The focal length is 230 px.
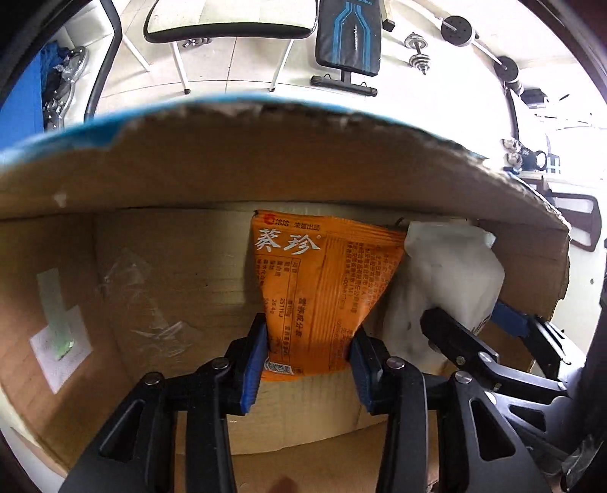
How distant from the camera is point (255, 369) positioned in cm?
8.0

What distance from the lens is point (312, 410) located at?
171mm

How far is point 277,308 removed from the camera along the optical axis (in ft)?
0.33

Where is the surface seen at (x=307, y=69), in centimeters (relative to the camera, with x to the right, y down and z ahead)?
(1.3, -79.6, 76.1)

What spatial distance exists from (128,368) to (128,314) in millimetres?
46

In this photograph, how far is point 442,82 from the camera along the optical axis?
915 mm

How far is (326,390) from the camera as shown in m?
0.17

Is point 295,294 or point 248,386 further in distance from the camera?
point 295,294

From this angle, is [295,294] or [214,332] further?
[214,332]

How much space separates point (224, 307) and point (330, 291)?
0.07m

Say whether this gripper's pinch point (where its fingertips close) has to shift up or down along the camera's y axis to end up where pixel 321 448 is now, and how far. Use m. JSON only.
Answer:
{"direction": "down", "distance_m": 0.165}

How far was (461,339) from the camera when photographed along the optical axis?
3.57 inches

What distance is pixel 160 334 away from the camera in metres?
0.12

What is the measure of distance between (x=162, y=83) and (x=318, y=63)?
63.4cm

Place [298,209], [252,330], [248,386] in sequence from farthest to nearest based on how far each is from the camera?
[298,209]
[252,330]
[248,386]

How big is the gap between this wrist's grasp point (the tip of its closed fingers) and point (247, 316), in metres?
0.03

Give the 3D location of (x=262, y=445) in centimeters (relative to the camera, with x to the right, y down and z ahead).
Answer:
(-4.0, 18.2, 16.7)

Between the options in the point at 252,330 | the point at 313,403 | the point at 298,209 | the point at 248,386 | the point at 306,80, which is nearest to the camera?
the point at 248,386

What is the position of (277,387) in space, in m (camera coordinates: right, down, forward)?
(-0.021, 0.098, 0.153)

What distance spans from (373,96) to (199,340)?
1.10 metres

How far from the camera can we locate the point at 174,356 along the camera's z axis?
0.12 metres

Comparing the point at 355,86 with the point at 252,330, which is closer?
the point at 252,330

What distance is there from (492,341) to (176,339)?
0.28m

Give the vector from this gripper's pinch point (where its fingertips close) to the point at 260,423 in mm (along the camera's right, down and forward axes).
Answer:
(-37, 107, 28)

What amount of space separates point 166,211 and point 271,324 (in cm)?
8.0

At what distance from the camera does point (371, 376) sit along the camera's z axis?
0.229 ft

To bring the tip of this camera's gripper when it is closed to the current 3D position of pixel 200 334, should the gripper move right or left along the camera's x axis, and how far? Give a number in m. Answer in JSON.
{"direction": "left", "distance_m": 0.064}
